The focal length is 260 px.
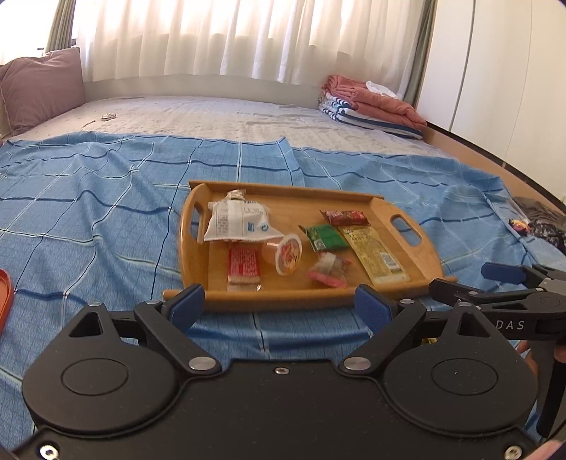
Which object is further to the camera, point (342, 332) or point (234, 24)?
point (234, 24)

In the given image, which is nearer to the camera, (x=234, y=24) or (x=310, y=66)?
(x=234, y=24)

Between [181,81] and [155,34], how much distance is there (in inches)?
13.79

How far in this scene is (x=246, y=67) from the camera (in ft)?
4.377

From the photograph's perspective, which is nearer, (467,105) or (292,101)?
(467,105)

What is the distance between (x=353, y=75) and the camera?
150.4 cm

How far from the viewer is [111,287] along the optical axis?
0.757 ft

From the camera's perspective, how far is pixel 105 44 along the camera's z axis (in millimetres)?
1023

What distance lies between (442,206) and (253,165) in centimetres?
44.8

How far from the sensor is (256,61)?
4.309 ft

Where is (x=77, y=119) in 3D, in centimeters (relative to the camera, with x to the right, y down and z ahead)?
(-88.4, -44.7, 82.3)

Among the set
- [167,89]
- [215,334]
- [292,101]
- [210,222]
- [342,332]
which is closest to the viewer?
[215,334]

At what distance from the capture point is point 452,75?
3.498 ft

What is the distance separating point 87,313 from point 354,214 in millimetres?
400

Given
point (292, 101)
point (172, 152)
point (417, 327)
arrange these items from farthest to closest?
point (292, 101), point (172, 152), point (417, 327)

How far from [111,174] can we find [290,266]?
393 mm

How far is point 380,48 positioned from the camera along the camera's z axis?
138.9 centimetres

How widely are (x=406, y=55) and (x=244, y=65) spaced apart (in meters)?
1.109

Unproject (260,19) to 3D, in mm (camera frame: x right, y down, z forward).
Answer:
(-124, -1151, 1174)

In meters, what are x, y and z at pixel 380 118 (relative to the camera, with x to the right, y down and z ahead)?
(0.519, -0.548, 1.246)

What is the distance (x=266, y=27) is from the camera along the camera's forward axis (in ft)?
3.937

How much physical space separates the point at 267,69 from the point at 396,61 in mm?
893

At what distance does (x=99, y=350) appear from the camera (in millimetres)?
55
